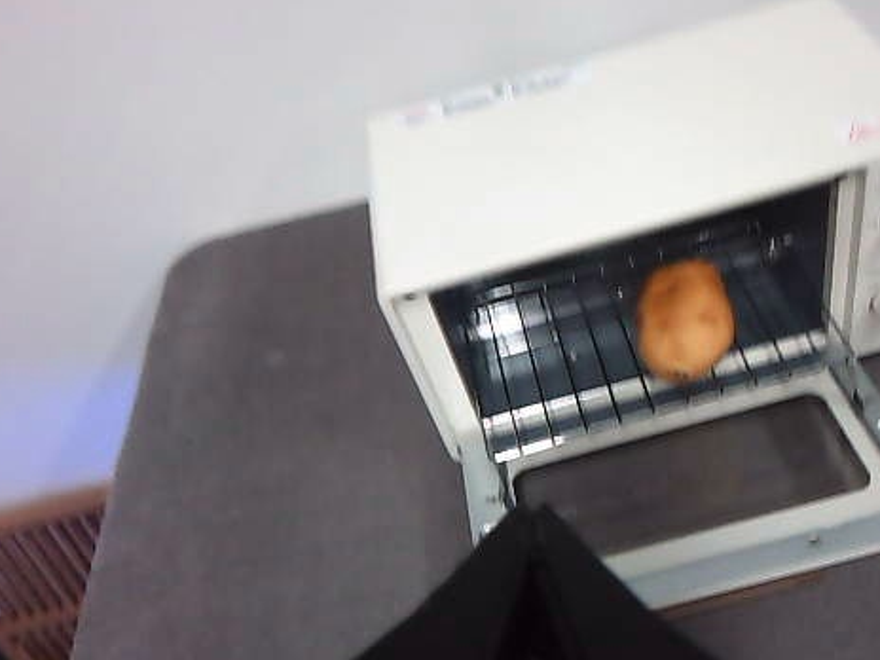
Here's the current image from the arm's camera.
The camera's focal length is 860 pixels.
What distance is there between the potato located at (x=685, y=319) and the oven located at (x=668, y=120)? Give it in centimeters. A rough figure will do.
13 centimeters.

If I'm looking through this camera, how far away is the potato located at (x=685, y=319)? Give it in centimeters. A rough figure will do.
53 centimeters.

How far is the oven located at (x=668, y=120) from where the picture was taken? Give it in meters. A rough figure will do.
0.56 meters.

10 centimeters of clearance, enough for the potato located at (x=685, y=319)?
Yes.

